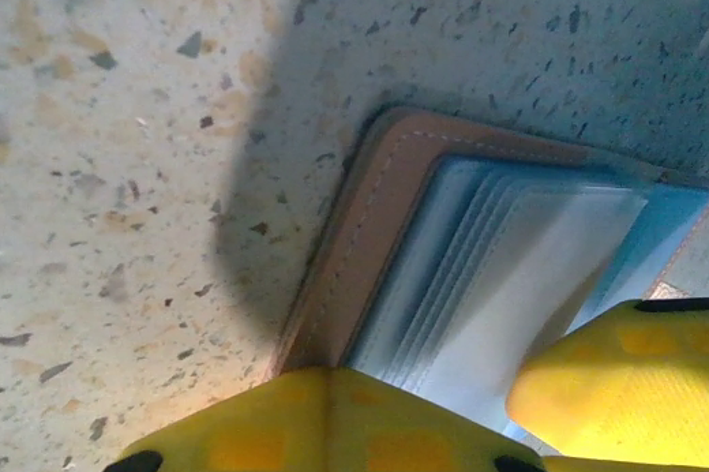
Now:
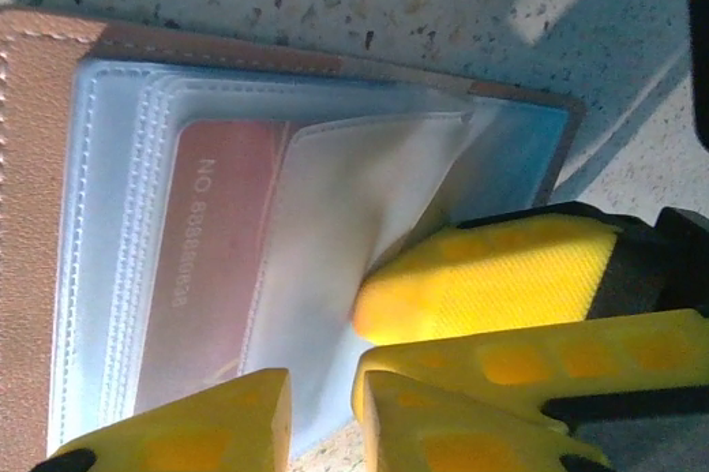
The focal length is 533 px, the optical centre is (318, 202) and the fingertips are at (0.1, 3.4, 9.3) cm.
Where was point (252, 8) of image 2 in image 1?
[517, 110]
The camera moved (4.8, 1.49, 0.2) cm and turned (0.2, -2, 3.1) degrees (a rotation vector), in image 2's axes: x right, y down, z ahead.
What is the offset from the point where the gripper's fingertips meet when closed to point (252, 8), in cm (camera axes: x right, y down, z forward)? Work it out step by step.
Same point in image 1: (517, 110)
Lens distortion: small
Without the rotation = (517, 110) rotated by (-0.2, 2, -3.1) degrees = (533, 99)
Parallax in x = 533 - 252 = 281 px
Pixels from centre = 533 - 318 = 215 px
Depth = (focal length * move right - pixels from centre * move ahead) / parallax = (533 * 4.8 - 215 * 0.2) / 281 = (2558.4 - 43) / 281 = 2515.4 / 281 = 9.0 cm
Right of the camera = (x - centre x) * depth / focal length = (252 - 318) * 9.0 / 533 = -1.1 cm
Down from the camera = (y - centre y) * depth / focal length = (8 - 202) * 9.0 / 533 = -3.3 cm
From the fingertips = (right, down, depth) - fingertips = (-1.1, -3.3, 9.0) - (0.1, 3.4, 9.3) = (-1.2, -6.7, -0.3) cm
Between the fingers? no
